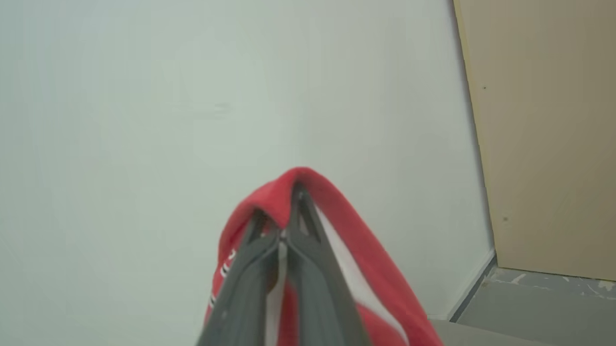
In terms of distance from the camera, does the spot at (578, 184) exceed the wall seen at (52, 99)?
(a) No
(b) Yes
(b)
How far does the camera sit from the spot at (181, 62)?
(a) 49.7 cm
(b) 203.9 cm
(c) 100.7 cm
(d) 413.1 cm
(a)
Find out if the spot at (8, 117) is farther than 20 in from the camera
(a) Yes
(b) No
(b)
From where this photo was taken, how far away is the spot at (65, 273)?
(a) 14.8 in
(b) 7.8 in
(a)
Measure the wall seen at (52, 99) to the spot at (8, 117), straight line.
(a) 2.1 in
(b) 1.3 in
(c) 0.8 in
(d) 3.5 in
(a)
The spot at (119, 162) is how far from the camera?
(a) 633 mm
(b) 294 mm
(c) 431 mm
(c)
